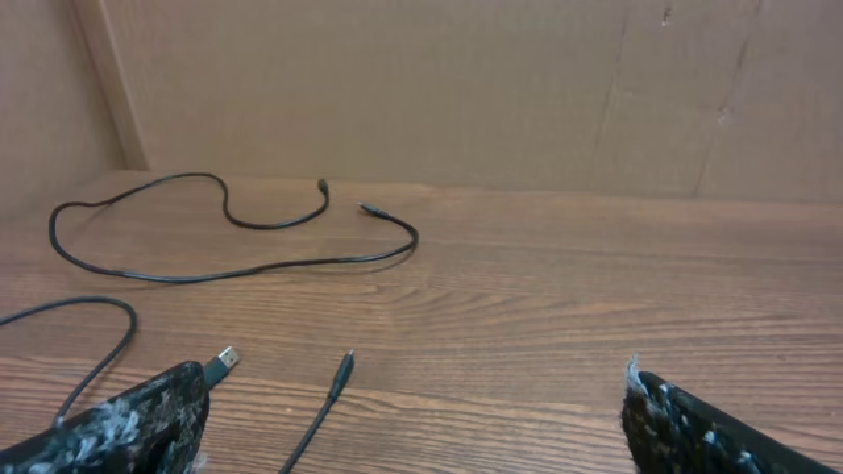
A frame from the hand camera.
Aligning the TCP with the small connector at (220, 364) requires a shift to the left.
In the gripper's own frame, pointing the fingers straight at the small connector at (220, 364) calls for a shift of 14.7 cm to the left and 14.6 cm down.
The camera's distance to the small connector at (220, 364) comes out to 30.9 cm.
